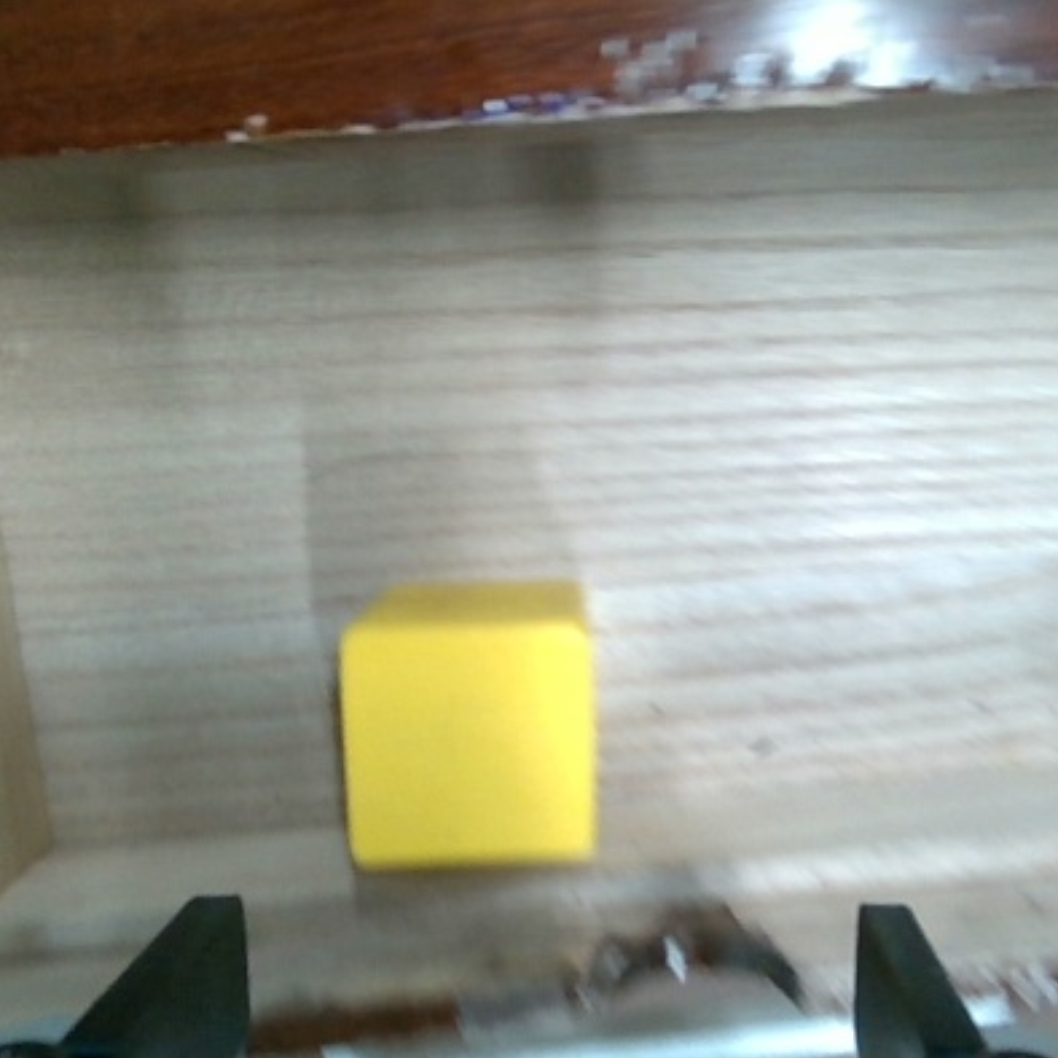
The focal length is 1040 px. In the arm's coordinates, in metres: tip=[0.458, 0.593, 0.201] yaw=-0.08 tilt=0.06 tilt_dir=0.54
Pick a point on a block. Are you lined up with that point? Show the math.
Block: pixel (468, 726)
Going straight down, the gripper lands at: (562, 825)
Offset right in the picture ~ -0.019 m
Offset up in the picture ~ 0.022 m
Picture right, in the arm's axes = (cos(yaw), sin(yaw)) = (cos(-0.08), sin(-0.08)) = (0.997, -0.080)
Picture up, in the arm's axes = (-sin(yaw), cos(yaw)) = (0.080, 0.997)
Move = offset right * picture right + offset up * picture up = -0.019 * (0.997, -0.080) + 0.022 * (0.080, 0.997) = (-0.017, 0.023) m
Goal = tip + move = (0.458, 0.593) + (-0.017, 0.023) = (0.441, 0.616) m
Distance to move = sqrt((-0.017)**2 + 0.023**2) = 0.029 m
Lined up (within 0.02 m)? 0.029 >= 0.02, so no
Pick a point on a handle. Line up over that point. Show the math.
Handle: pixel (653, 1043)
Going straight down, the gripper lands at: (562, 825)
Offset right in the picture ~ 0.018 m
Offset up in the picture ~ -0.050 m
Picture right, in the arm's axes = (cos(yaw), sin(yaw)) = (cos(-0.08), sin(-0.08)) = (0.997, -0.080)
Picture up, in the arm's axes = (-sin(yaw), cos(yaw)) = (0.080, 0.997)
Move = offset right * picture right + offset up * picture up = 0.018 * (0.997, -0.080) + (-0.050) * (0.080, 0.997) = (0.014, -0.051) m
Goal = tip + move = (0.458, 0.593) + (0.014, -0.051) = (0.472, 0.542) m
Distance to move = sqrt(0.014**2 + (-0.051)**2) = 0.053 m
Lined up before moving (within 0.02 m)? 0.053 >= 0.02, so no
